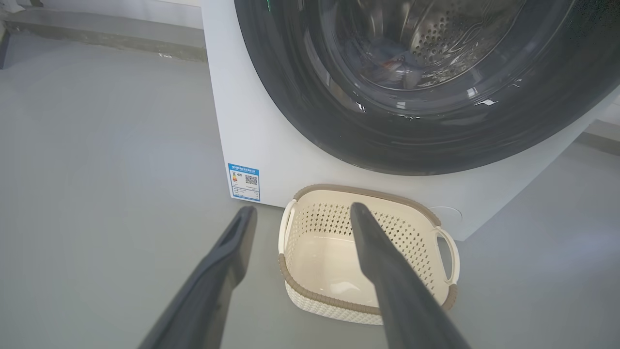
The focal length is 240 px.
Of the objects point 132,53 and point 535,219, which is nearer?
point 535,219

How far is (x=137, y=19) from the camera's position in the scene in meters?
1.073

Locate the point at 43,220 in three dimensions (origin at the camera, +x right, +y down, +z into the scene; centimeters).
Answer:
(-55.0, 10.4, 46.3)

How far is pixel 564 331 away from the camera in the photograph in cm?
43.3

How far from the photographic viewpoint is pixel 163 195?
1.808ft

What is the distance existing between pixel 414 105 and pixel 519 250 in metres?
0.524

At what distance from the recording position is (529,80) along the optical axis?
28.0 cm

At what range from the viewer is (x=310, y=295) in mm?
313

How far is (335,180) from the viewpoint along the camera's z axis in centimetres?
46.2

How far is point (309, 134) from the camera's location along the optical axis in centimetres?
35.8

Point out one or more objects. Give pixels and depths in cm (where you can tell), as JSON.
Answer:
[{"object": "clothes", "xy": [397, 68]}, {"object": "basket", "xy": [387, 193], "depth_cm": 46.3}]

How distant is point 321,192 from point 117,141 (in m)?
0.607

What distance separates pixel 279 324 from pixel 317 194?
0.763ft

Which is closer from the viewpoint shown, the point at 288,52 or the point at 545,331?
the point at 288,52

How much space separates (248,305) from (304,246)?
0.152m

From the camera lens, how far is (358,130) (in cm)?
34.3

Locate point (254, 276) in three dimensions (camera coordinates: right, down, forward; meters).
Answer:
(-0.103, 0.202, 0.448)

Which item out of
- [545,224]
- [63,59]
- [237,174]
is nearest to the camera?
[237,174]
